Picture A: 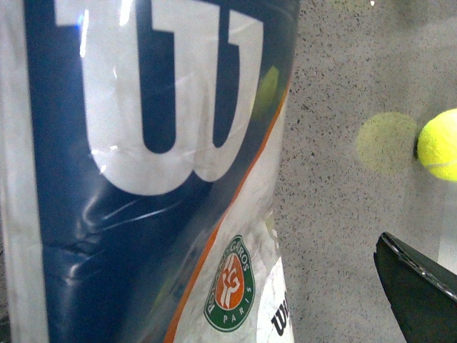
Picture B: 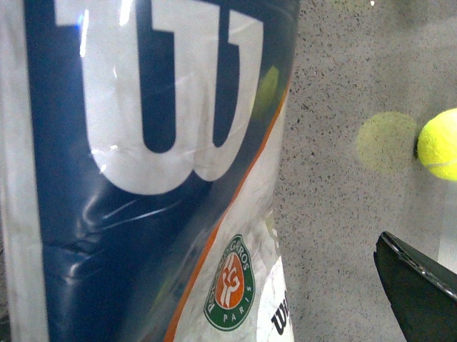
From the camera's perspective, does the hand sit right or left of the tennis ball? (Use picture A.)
left
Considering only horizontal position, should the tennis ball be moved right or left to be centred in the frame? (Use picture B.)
left
